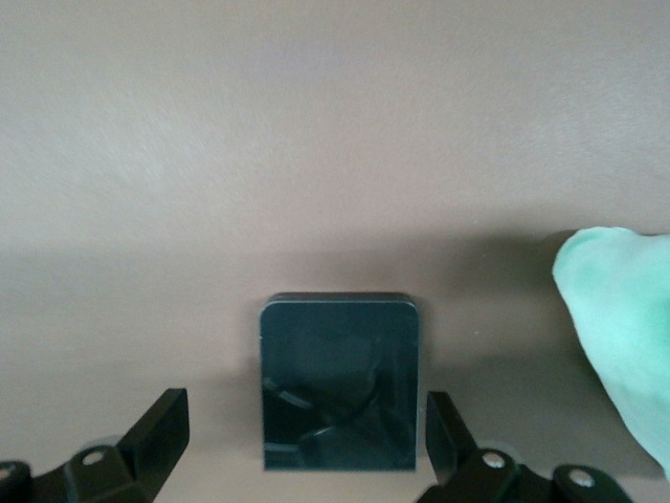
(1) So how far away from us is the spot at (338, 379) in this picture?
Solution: Around 187 millimeters.
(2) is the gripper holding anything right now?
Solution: No, the fingers are open and don't appear to be gripping anything.
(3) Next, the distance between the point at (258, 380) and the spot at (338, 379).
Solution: Around 42 millimeters.
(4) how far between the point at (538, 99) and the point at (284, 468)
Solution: Around 208 millimeters.
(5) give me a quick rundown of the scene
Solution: A dark, glossy rectangular object with rounded corners sits on a plain beige-grey surface, near the bottom middle of the view. A mint-green, soft-looking item comes in from the right edge. Black gripper fingers show at the bottom left and bottom right.
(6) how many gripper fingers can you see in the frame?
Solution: Two gripper fingers are visible.
